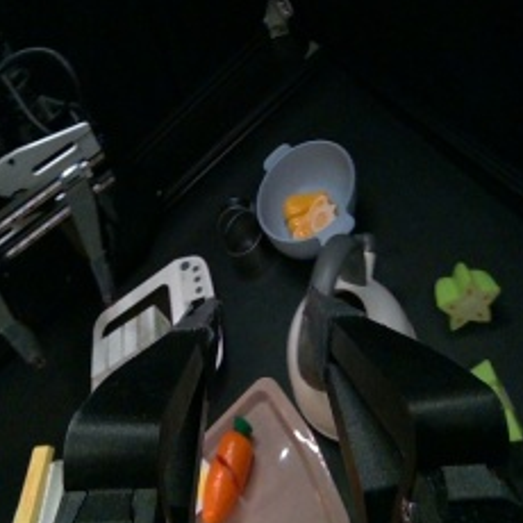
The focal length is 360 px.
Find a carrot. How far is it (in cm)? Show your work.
Pixel: (228, 476)
Opposite edges: (210, 467), (246, 480)
Span in pixels = √((246 - 210)² + (480 - 467)²) = 38 px
Physical span ≈ 3.5 cm
Distance = focal length × physical span / span in pixels = 360 × 3.5 / 38 = 33.2 cm
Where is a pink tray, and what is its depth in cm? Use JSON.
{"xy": [292, 505], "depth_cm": 31.8}
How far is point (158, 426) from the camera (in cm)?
7.5
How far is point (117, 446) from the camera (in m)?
0.07
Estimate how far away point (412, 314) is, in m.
0.35
